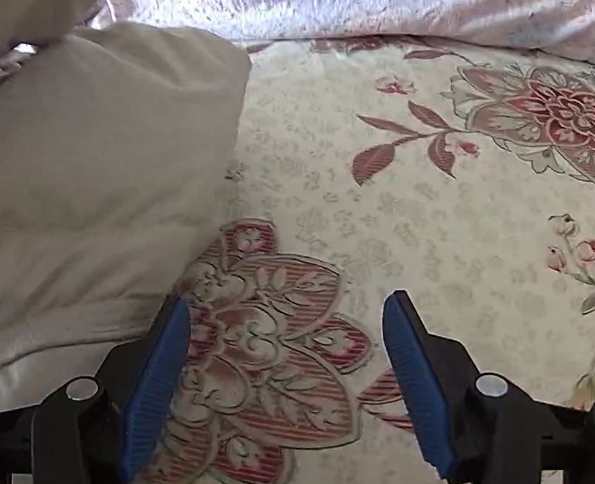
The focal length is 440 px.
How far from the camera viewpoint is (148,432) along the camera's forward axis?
0.263ft

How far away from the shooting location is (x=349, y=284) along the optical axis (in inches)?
7.05

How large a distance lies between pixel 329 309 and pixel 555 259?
113 mm

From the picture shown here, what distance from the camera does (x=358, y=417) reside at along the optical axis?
143 millimetres

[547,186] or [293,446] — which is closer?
[293,446]

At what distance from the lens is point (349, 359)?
0.16 meters

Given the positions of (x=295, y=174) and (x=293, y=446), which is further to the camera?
(x=295, y=174)

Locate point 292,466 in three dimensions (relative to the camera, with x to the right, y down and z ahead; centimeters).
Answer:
(-0.1, 7.6, 13.2)

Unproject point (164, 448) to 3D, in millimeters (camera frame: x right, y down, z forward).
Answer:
(-46, 73, 135)

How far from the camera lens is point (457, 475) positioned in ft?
0.22

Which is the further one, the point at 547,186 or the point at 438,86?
the point at 438,86

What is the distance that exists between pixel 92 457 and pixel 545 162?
0.861 ft

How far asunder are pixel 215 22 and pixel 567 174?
304mm

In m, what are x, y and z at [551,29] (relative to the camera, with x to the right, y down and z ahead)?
(0.221, -0.175, 0.293)

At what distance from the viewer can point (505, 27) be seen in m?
0.30

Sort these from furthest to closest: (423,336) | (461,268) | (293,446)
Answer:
(461,268) → (293,446) → (423,336)

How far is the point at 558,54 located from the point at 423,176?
0.23 m

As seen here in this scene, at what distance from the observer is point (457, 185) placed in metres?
0.22

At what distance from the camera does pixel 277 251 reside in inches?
7.53

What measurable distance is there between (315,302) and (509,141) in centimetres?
16.3

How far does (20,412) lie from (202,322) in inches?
3.86

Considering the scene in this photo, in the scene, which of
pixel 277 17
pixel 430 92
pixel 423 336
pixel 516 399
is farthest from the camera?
pixel 277 17

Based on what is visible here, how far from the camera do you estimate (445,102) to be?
26.8cm
